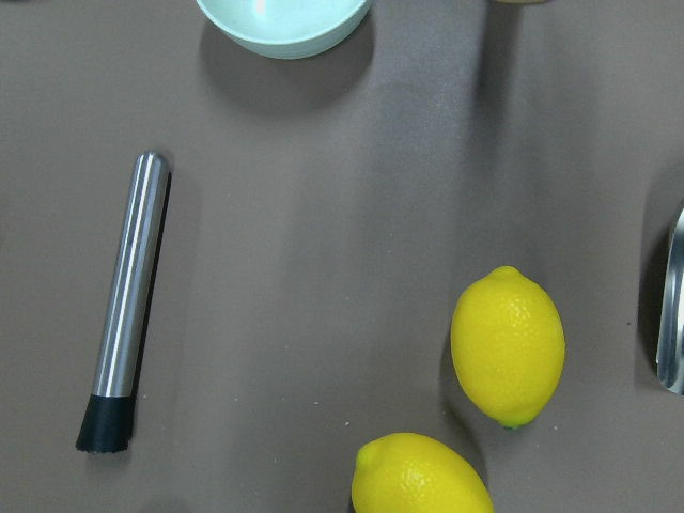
**For this photo, is pixel (252, 218) or pixel (554, 345) closer to the camera?**
Pixel (554, 345)

**Kindly provide the distance between pixel (337, 432) and pixel (171, 274). Answer in cm.**
16.2cm

**When you look at this photo, can you tell me which of the two, pixel (6, 53) or pixel (148, 407), is positioned farther away from the camera that took it?**
Pixel (6, 53)

**Please report the distance between the lens and pixel (337, 432). Answer in cm.**
33.1cm

**Need depth of pixel (383, 314) from the camera. Answer in cm.**
34.0cm

**Measure pixel (6, 53) to pixel (554, 345), straight line. Answer in cm.**
46.5cm

**So is pixel (171, 274) further from the camera than 87cm, would you say? Write 1 for yes and 0 for no.**
0

